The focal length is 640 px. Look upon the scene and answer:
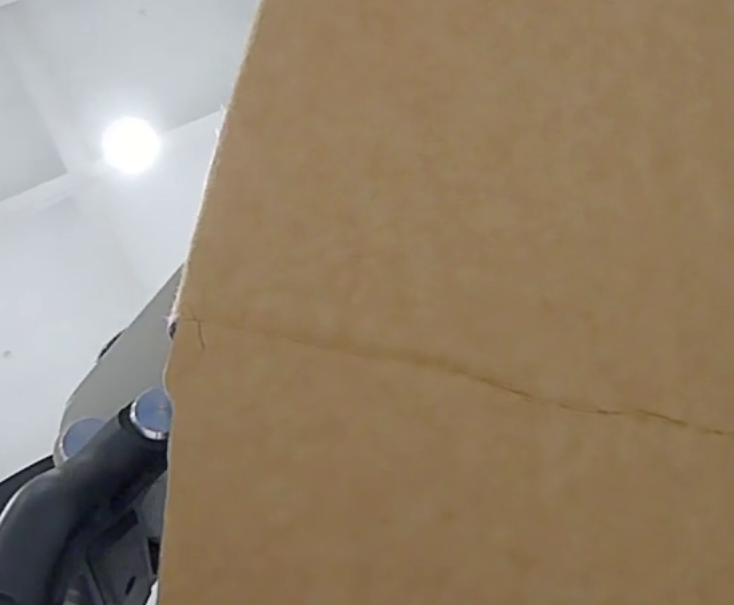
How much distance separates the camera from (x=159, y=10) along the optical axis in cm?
526.7

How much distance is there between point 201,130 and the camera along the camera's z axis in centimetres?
569.9

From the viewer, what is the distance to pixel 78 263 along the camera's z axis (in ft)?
18.275

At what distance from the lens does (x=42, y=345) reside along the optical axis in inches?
220.95

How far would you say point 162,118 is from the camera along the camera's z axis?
551.2 centimetres

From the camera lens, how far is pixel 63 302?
5601 mm

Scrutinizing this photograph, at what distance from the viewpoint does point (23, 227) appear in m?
5.316
